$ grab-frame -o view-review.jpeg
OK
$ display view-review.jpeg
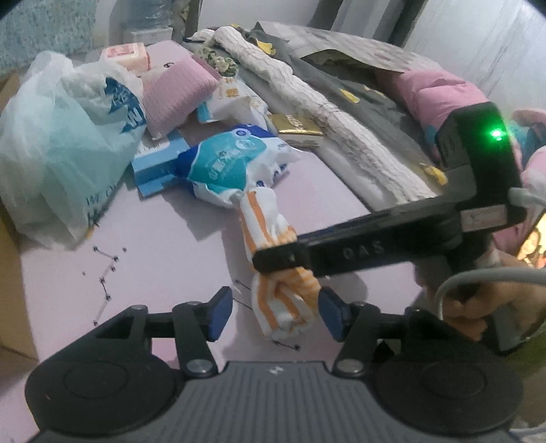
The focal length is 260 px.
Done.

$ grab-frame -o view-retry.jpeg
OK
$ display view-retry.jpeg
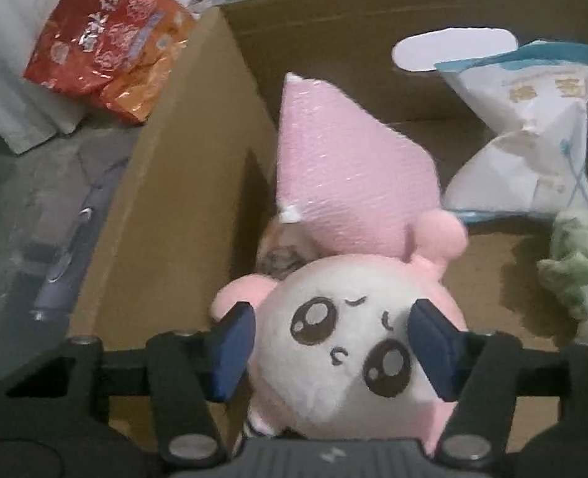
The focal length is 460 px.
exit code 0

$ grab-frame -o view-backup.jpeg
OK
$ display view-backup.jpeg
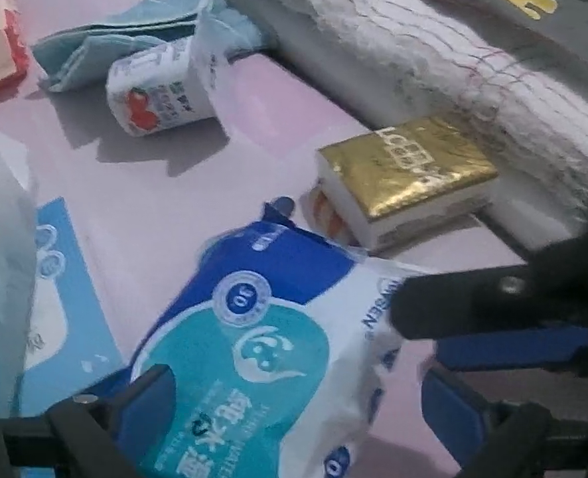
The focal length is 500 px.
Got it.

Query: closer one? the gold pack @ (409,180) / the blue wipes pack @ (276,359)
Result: That would be the blue wipes pack.
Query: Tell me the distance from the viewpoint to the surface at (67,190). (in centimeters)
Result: The camera is 28.4 cm from the surface at (67,190).
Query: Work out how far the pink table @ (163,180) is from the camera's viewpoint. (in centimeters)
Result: Close to 28.0 cm.
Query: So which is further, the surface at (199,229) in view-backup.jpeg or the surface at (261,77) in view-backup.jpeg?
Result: The surface at (261,77) in view-backup.jpeg, I'd say.
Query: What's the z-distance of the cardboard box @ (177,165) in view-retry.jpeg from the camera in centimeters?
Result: I'd estimate 19.2 cm.
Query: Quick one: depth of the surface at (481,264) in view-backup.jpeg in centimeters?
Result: The camera is 23.8 cm from the surface at (481,264) in view-backup.jpeg.
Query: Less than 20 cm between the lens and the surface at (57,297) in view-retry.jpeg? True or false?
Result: false
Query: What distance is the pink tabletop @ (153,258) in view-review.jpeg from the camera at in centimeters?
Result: That's 23.7 cm.
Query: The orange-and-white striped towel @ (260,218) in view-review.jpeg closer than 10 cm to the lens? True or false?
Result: false
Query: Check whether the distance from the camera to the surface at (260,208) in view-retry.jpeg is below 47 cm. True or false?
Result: true
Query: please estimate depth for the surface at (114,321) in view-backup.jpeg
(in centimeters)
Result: Close to 23.1 cm.
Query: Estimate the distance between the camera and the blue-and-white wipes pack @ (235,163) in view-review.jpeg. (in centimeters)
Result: 26.3 cm or so.
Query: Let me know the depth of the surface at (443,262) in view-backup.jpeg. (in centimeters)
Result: 23.8 cm.
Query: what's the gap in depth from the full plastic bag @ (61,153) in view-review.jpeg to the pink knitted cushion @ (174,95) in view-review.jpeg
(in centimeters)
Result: 11.5 cm behind.
